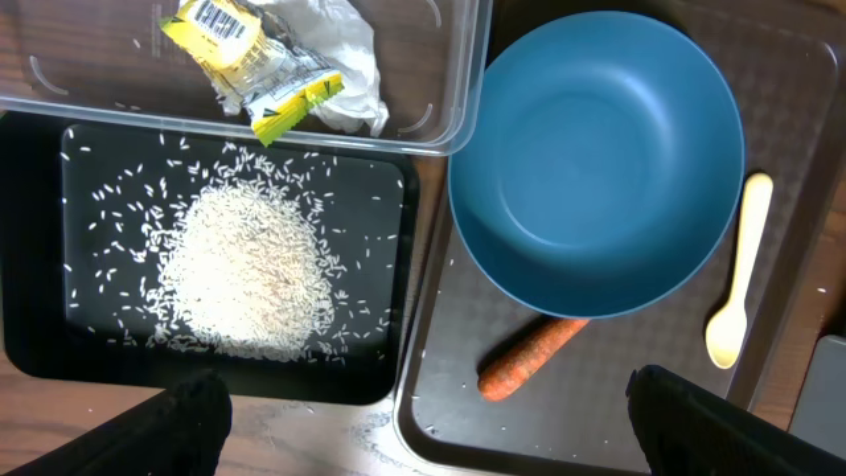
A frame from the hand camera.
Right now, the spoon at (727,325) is 0.365 m from the gripper tips.
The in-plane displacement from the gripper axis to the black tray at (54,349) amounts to 0.279 m to the left and 0.144 m down.
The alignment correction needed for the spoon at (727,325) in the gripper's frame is 0.252 m to the right and 0.150 m down.
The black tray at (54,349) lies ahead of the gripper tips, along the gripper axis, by 0.178 m.
